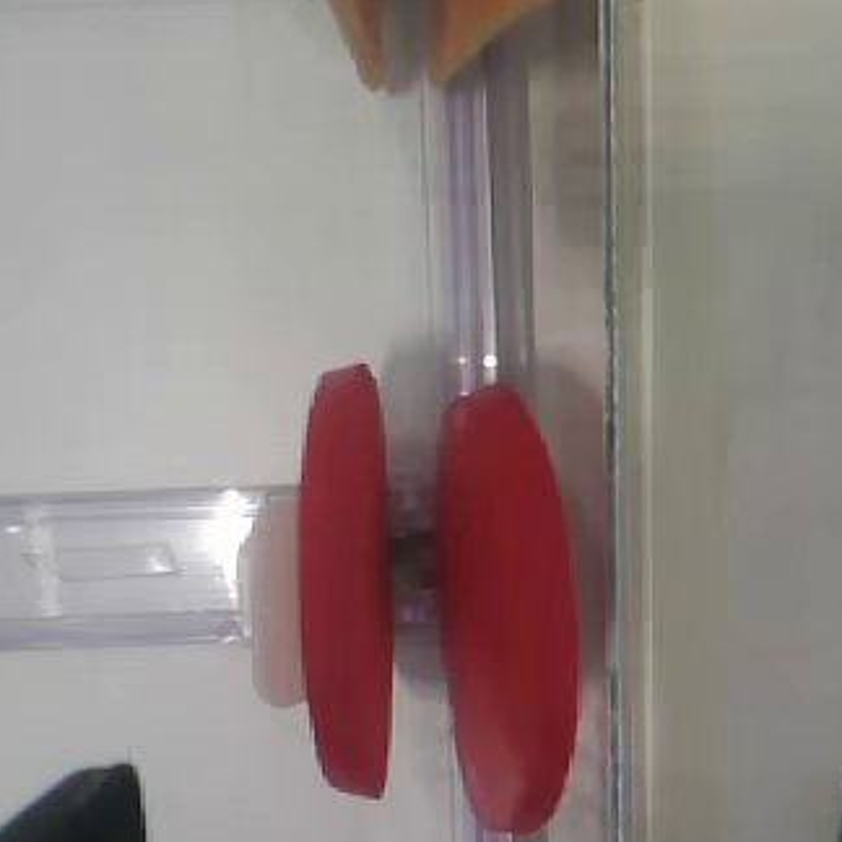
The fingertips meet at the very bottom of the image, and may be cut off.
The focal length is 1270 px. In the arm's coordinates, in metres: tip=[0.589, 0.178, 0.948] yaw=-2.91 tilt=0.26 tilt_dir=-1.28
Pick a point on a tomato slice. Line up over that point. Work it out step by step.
Tomato slice: pixel (505, 539)
Spot straight below the gripper: (491, 628)
Offset right in the picture ≈ 0.002 m
Offset up in the picture ≈ 0.014 m
Picture right, in the arm's axes = (cos(yaw), sin(yaw)) = (cos(-2.91), sin(-2.91)) = (-0.973, -0.230)
Picture up, in the arm's axes = (-sin(yaw), cos(yaw)) = (0.230, -0.973)
Move = offset right * picture right + offset up * picture up = 0.002 * (-0.973, -0.230) + 0.014 * (0.230, -0.973) = (0.001, -0.014) m
New position = tip + move = (0.589, 0.178) + (0.001, -0.014) = (0.590, 0.164) m
Length of the move = sqrt(0.001^2 + (-0.014)^2) = 0.014 m
Lined up already (within 0.02 m)? 0.014 < 0.02, so yes
